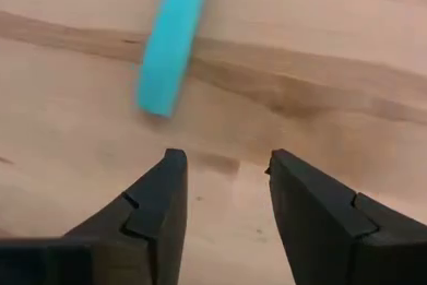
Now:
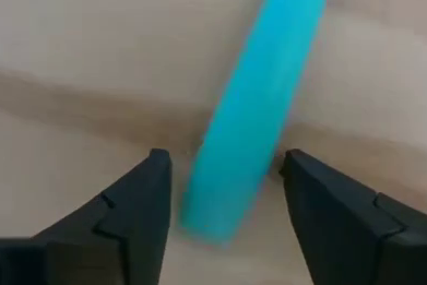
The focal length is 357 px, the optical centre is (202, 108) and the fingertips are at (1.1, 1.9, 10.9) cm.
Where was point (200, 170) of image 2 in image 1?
[147, 70]
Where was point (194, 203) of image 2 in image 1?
[144, 86]
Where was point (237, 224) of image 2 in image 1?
[172, 101]
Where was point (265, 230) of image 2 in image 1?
[197, 114]
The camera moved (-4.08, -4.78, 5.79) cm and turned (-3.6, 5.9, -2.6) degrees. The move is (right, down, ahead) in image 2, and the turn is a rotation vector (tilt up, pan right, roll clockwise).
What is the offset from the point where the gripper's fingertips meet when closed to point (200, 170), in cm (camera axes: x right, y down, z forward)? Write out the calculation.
In image 1: (147, 70)
Lens distortion: small
Corrected for the turn = (147, 70) rotated by (3.6, -5.9, 2.6) degrees = (110, 43)
Shift in y = 43 - 170 = -127 px
Pixels from centre = 43 - 108 = -65 px
Depth = (focal length * move down - pixels from centre * move ahead) / shift = (357 * (-4.78) - (-65) * 5.79) / (-127) = (-1706.46 - (-376.35)) / (-127) = -1330.11 / (-127) = 10.5 cm
Right of the camera = (x - centre x) * depth / focal length = (200 - 202) * 10.5 / 357 = -0.1 cm
Down from the camera = (y - centre y) * depth / focal length = (170 - 108) * 10.5 / 357 = 1.8 cm
Offset = (right, down, depth) - fingertips = (-0.1, 1.8, 10.5) - (1.1, 1.9, 10.9) = (-1.2, -0.1, -0.4) cm
Between the fingers? yes
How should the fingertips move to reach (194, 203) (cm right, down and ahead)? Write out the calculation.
In image 1: (144, 86)
Lens distortion: small
Corrected for the turn = (144, 86) rotated by (3.6, -5.9, 2.6) degrees = (107, 59)
Shift in y = 59 - 203 = -144 px
Pixels from centre = 59 - 108 = -49 px
Depth = (focal length * move down - pixels from centre * move ahead) / shift = (357 * (-4.78) - (-49) * 5.79) / (-144) = (-1706.46 - (-283.71)) / (-144) = -1422.75 / (-144) = 9.9 cm
Right of the camera = (x - centre x) * depth / focal length = (194 - 202) * 9.9 / 357 = -0.2 cm
Down from the camera = (y - centre y) * depth / focal length = (203 - 108) * 9.9 / 357 = 2.6 cm
Offset = (right, down, depth) - fingertips = (-0.2, 2.6, 9.9) - (1.1, 1.9, 10.9) = (-1.3, 0.7, -1.0) cm
Between the fingers? yes
